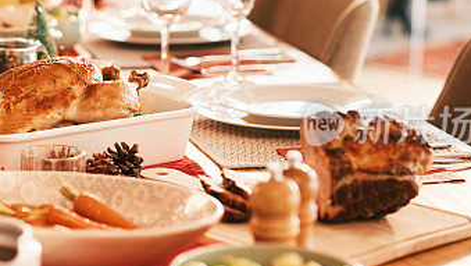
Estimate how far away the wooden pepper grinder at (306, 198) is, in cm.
108.4
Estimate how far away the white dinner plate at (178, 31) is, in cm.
237.3
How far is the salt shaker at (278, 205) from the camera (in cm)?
103.5
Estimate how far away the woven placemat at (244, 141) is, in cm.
158.6
